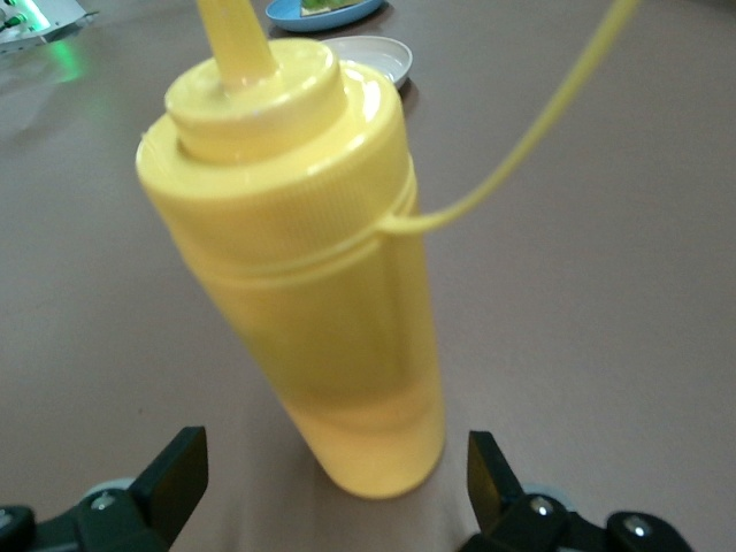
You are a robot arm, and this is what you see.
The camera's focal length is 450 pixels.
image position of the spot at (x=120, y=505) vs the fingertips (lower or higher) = lower
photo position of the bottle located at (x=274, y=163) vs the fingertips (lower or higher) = higher
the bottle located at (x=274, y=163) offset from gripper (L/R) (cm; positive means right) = -0.8
